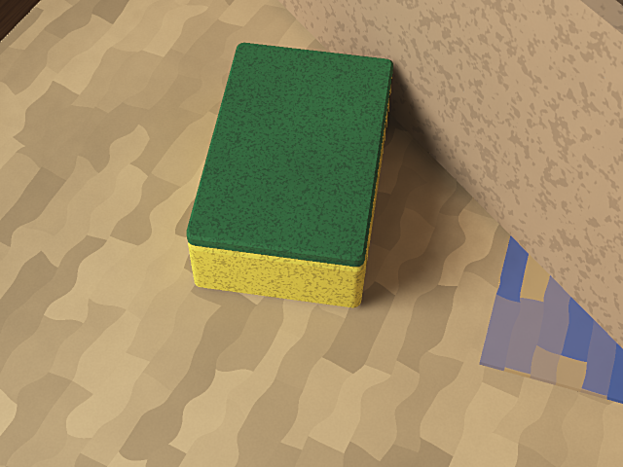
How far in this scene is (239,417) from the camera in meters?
0.352

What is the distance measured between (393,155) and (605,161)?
11.4 centimetres

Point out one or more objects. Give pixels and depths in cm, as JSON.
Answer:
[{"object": "sponge", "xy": [292, 175], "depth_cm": 36.9}]

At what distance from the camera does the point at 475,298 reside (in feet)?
1.247

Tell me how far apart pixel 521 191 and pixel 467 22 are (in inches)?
2.58

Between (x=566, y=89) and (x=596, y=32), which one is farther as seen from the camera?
(x=566, y=89)

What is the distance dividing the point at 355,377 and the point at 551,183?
9.6 cm

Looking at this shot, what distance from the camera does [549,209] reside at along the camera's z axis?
36.2 cm

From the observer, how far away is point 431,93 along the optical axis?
1.287ft

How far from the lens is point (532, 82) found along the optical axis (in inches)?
13.14

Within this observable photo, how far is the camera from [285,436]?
13.70 inches

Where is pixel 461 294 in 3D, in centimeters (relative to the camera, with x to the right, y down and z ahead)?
(5.6, 2.3, 38.1)

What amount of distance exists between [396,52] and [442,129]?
0.035m

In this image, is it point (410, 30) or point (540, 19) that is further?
point (410, 30)

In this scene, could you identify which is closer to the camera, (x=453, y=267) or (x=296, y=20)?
(x=453, y=267)

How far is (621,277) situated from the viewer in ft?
1.133

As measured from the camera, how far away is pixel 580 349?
1.200ft

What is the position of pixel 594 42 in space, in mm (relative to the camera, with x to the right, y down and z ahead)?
(83, -56, 299)
